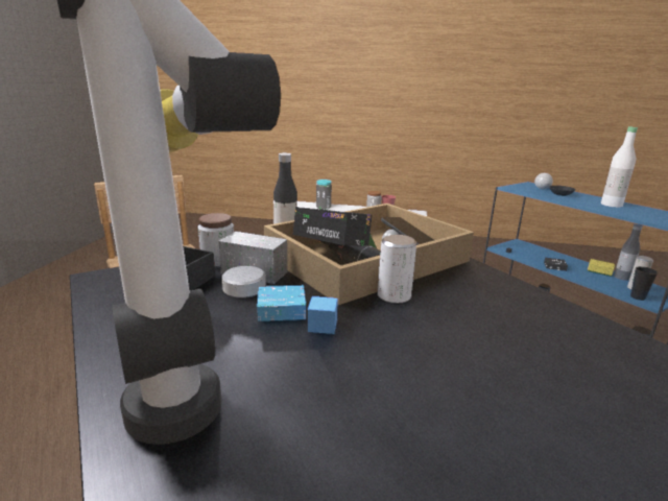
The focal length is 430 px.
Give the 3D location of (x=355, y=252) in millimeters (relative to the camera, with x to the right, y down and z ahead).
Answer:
(47, 3, 941)

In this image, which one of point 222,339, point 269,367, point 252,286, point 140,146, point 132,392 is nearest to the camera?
point 140,146

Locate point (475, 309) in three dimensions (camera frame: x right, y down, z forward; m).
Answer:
(0.271, 0.113, 0.818)

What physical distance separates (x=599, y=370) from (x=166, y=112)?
0.728 meters

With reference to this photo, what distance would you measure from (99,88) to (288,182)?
2.077ft

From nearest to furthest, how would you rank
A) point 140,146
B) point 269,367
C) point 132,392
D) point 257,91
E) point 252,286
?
1. point 140,146
2. point 257,91
3. point 132,392
4. point 269,367
5. point 252,286

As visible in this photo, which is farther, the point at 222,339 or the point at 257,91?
the point at 222,339

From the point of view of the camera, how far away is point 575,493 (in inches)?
17.78

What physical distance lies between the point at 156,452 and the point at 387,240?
0.507 m

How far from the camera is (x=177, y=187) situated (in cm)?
227.8

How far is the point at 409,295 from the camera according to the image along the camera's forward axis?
83.5cm

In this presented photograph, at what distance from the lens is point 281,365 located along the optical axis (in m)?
0.639

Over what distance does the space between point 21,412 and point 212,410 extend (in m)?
1.803

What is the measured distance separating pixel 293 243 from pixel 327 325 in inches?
9.98

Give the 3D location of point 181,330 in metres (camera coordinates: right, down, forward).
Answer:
(-0.169, 0.088, 0.473)

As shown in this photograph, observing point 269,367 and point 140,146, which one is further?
point 269,367

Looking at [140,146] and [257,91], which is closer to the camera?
[140,146]

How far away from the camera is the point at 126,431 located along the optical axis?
0.507 meters

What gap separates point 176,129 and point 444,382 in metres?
0.510

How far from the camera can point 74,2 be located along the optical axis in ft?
1.352

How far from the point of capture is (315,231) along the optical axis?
94.8 centimetres

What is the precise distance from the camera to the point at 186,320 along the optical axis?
1.570 feet

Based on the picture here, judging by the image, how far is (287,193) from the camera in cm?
104.8
